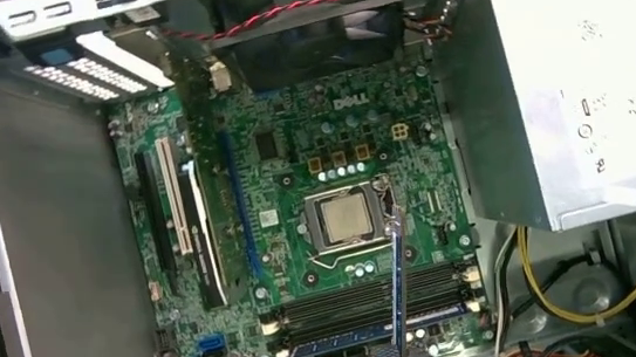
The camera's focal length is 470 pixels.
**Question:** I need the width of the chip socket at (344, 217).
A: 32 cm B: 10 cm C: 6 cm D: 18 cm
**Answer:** C

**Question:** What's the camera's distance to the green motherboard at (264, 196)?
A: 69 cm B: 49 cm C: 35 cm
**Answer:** C

